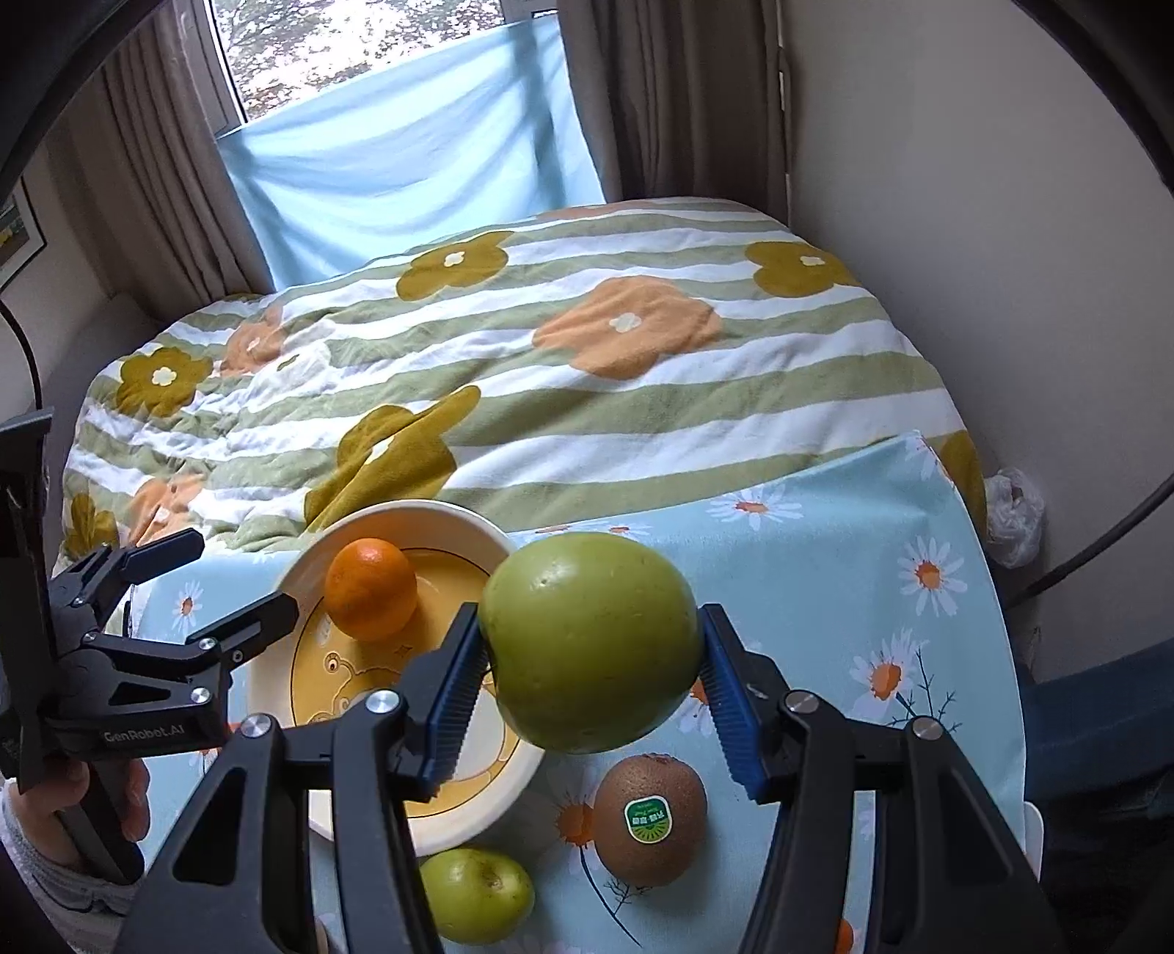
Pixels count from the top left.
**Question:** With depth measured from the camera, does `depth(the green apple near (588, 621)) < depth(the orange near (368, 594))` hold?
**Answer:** yes

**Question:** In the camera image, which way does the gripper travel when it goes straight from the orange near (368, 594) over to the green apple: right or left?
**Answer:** right

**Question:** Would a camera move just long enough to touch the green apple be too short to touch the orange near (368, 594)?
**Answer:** yes

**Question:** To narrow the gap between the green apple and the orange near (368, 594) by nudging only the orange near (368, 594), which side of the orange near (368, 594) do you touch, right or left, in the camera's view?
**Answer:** left

